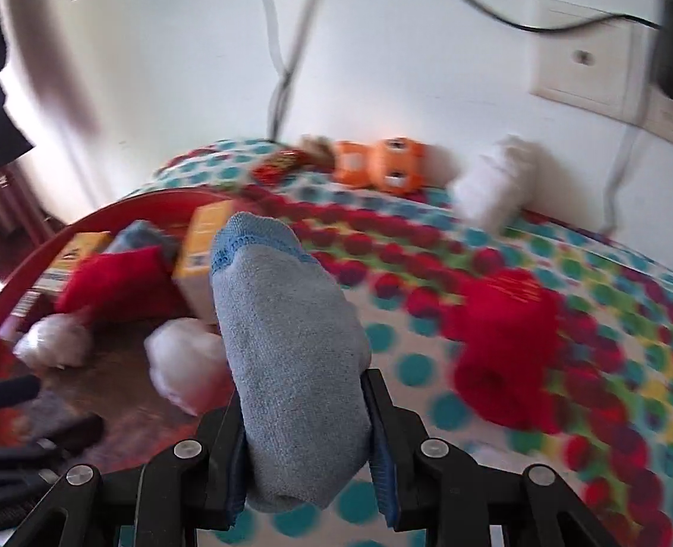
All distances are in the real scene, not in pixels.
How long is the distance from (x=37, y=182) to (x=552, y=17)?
7.063 ft

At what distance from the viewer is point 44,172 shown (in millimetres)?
1199

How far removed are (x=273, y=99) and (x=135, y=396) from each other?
0.349 meters

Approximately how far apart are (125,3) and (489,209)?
596 mm

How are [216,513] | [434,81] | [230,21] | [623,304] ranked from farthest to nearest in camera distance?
[230,21]
[434,81]
[623,304]
[216,513]

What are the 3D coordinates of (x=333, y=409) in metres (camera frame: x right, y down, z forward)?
(0.000, 0.034, 0.088)

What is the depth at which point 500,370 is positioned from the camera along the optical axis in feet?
0.515

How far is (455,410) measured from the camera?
0.631ft

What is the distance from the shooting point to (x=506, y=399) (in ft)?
0.531

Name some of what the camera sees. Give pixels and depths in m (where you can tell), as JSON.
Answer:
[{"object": "red sock", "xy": [507, 335], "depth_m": 0.167}, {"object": "polka-dot cloth", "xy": [609, 478]}, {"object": "round red tray", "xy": [13, 280], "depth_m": 0.276}, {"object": "blue-grey sock", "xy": [289, 347], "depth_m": 0.094}]

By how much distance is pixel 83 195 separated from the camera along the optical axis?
1.028 meters

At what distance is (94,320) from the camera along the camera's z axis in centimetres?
24.3

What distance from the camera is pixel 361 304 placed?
258mm

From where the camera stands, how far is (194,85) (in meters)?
0.440

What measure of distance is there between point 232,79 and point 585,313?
1.485 feet

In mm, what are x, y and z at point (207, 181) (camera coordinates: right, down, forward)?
(-140, -102, 376)

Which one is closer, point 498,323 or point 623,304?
point 498,323

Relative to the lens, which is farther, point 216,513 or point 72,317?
point 72,317
